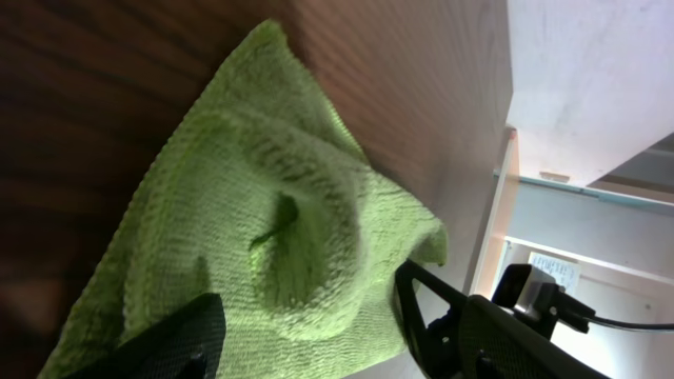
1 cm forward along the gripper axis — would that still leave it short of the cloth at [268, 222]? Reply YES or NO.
YES.

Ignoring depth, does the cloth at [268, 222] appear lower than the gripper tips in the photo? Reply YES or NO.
NO.

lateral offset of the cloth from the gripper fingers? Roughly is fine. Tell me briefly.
Should be 2 cm left.

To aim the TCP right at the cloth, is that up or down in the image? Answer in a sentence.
It has to go up to point at the cloth.

